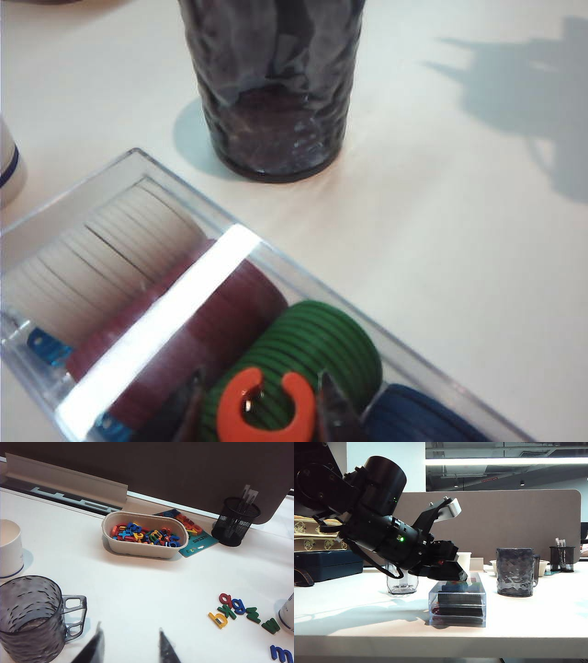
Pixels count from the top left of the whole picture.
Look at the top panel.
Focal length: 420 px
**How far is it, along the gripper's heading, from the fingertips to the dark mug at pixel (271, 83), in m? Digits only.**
0.105

